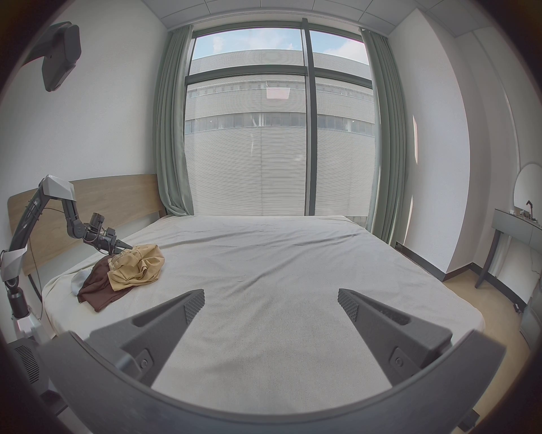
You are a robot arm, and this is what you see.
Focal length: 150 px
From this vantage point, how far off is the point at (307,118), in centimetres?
132.2 cm
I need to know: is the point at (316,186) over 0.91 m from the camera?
yep
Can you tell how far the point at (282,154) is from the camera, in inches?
58.3 in
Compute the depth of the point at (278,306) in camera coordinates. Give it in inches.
16.3 in
